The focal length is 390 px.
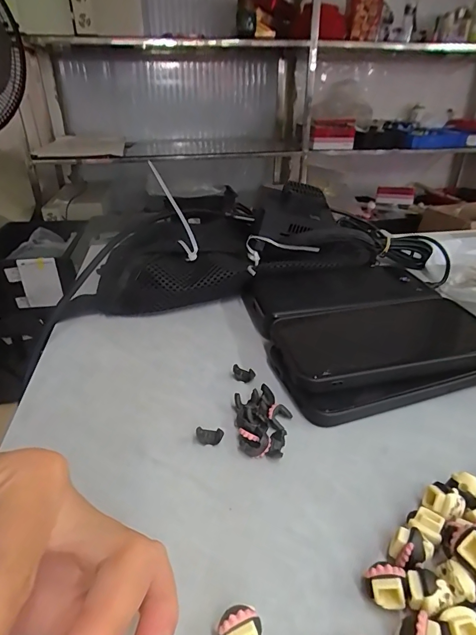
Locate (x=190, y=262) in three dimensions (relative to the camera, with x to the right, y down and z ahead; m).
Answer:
(-0.043, -0.050, 0.356)

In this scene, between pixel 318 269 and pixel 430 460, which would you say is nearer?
pixel 430 460

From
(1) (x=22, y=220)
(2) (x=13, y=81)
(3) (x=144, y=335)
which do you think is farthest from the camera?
(1) (x=22, y=220)

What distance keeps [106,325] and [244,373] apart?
5.44 inches

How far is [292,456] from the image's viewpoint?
0.218 metres

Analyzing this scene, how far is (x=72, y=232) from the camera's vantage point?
2058 mm

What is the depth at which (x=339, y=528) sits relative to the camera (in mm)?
183

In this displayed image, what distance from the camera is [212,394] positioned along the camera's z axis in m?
0.263

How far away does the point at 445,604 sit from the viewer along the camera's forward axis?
14.6cm

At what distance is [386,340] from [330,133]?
7.580ft

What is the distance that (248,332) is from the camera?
0.328 metres

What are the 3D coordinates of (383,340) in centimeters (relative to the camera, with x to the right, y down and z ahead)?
(12.3, 2.0, 33.1)

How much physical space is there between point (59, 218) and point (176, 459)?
2.180 meters

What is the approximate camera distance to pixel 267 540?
17.8cm

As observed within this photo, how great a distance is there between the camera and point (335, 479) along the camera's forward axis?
206mm

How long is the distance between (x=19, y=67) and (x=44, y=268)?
29.92 inches

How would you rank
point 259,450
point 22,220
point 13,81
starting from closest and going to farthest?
1. point 259,450
2. point 13,81
3. point 22,220

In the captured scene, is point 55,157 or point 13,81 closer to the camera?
point 13,81

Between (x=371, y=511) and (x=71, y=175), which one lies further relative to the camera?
(x=71, y=175)

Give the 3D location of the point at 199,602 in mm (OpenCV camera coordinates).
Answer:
(-16, 115, 157)

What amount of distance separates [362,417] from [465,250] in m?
0.299

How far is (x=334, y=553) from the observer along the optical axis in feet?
0.571

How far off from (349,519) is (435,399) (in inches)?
4.44
